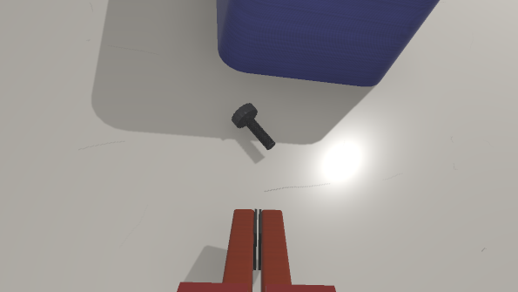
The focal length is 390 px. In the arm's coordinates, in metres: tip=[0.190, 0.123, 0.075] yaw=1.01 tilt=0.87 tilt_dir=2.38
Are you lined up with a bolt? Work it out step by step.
Bolt: pixel (248, 121)
Where the gripper would land if lowered straight down: (251, 235)
Gap right in the image ≈ -0.005 m
Gap up in the image ≈ 0.061 m
Image right, in the arm's axes = (cos(yaw), sin(yaw)) = (cos(1.01), sin(1.01)) = (0.532, 0.847)
Image up, in the arm's axes = (-sin(yaw), cos(yaw)) = (-0.847, 0.532)
Move = gap right × image right + gap up × image up = -0.005 × (0.532, 0.847) + 0.061 × (-0.847, 0.532) = (-0.054, 0.028) m
New position = tip + move = (0.190, 0.123) + (-0.054, 0.028) = (0.136, 0.151) m
Length of the move = √((-0.054)² + 0.028²) = 0.061 m
Lined up (within 0.02 m)? 0.061 ≥ 0.02, so no
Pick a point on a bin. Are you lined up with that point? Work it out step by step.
Bin: pixel (324, 18)
Where the gripper would land if lowered straight down: (251, 235)
Gap right in the image ≈ 0.027 m
Gap up in the image ≈ 0.108 m
Image right, in the arm's axes = (cos(yaw), sin(yaw)) = (cos(1.01), sin(1.01)) = (0.532, 0.847)
Image up, in the arm's axes = (-sin(yaw), cos(yaw)) = (-0.847, 0.532)
Move = gap right × image right + gap up × image up = 0.027 × (0.532, 0.847) + 0.108 × (-0.847, 0.532) = (-0.077, 0.080) m
New position = tip + move = (0.190, 0.123) + (-0.077, 0.080) = (0.113, 0.203) m
Length of the move = √((-0.077)² + 0.080²) = 0.111 m
Lined up (within 0.02 m)? 0.111 ≥ 0.02, so no
